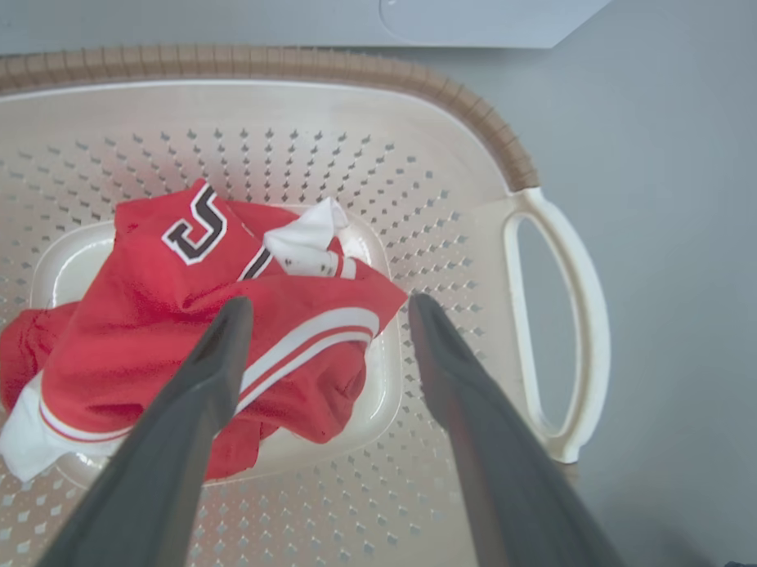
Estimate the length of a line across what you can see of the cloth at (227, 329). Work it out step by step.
True size ≈ 21.6 cm
Opposite edges: (4, 331), (382, 328)
Size in the image = √((382 - 4)² + (331 - 328)²) = 378 px
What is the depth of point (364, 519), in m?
0.231
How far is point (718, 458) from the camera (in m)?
0.368
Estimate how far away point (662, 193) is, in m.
0.365
